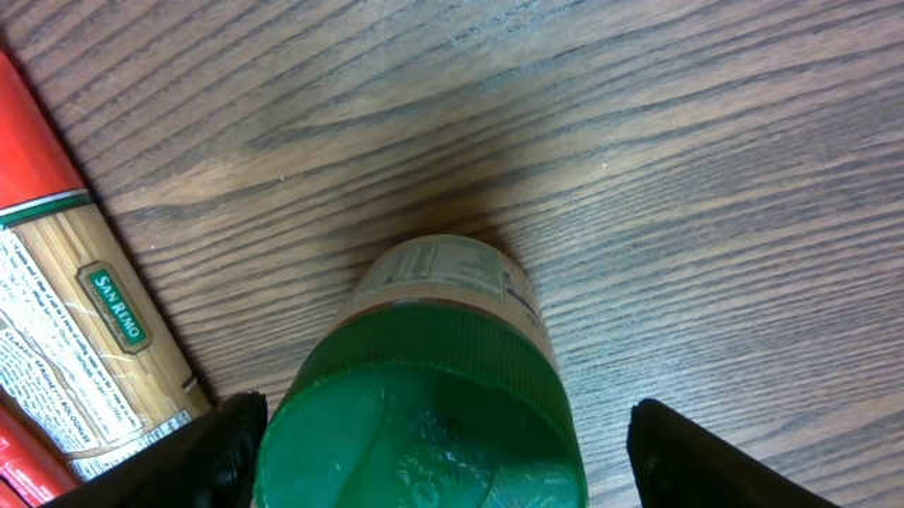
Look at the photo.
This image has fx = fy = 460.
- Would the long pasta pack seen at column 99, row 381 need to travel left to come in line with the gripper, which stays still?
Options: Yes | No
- No
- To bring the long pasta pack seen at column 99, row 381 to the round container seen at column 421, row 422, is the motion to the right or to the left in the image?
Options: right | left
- right
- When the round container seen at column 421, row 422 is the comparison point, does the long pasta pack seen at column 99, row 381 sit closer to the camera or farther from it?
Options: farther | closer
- farther
